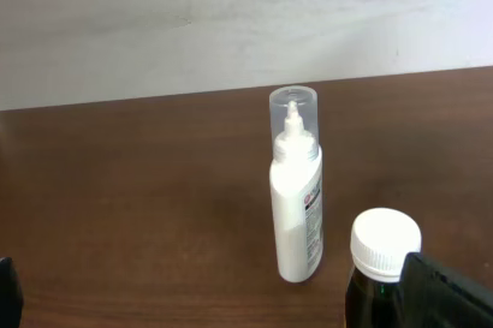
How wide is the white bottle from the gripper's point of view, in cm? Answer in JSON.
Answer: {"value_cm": 3.4}
